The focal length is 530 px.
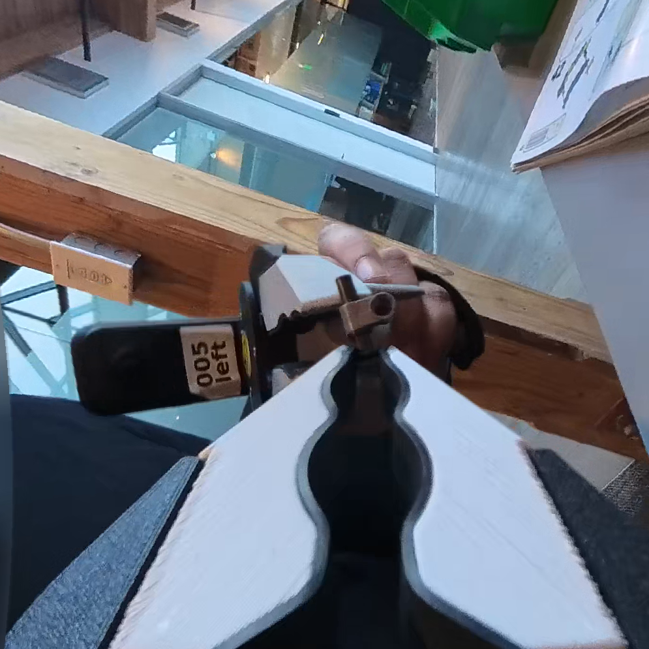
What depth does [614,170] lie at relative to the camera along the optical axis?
186 mm

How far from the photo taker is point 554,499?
80mm

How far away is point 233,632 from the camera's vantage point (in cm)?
6.1

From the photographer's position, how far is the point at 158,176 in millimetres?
900

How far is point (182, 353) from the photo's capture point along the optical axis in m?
0.281

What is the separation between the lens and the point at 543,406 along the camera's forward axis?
2.954 ft

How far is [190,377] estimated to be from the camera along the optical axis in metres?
0.283

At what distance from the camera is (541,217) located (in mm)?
2108
